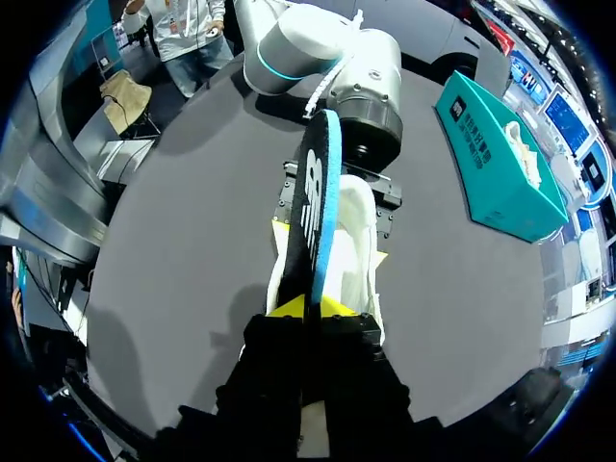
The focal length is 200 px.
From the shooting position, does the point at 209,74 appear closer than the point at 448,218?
No

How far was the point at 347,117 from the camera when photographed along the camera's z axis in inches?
5.63

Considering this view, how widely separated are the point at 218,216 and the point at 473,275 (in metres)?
0.393

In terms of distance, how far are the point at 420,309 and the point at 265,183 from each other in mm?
269

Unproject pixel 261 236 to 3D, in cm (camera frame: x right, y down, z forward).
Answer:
(-6.2, 1.8, 24.2)

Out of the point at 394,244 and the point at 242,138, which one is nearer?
the point at 394,244

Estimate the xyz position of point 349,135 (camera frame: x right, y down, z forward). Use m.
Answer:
(0.031, -0.071, 0.156)

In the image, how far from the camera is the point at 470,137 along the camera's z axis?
0.966 ft

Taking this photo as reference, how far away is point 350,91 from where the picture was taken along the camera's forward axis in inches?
7.77

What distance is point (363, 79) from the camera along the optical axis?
193 millimetres

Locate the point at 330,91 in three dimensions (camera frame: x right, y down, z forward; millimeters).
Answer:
(23, -163, 219)

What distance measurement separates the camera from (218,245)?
0.759ft

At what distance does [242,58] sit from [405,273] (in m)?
0.715

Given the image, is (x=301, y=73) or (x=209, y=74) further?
(x=209, y=74)

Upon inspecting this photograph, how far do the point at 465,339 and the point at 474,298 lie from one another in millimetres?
66

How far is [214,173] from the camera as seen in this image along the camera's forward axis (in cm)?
27.4

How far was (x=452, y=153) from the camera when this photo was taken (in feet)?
1.171

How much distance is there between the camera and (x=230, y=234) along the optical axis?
239 millimetres

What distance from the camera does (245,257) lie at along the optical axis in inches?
9.04

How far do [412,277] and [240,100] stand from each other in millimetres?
446

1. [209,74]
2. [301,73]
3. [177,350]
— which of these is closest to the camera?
[177,350]

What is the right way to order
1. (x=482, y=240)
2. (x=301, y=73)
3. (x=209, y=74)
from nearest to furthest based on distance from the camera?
(x=301, y=73) → (x=482, y=240) → (x=209, y=74)

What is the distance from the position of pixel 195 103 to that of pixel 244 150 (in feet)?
0.738
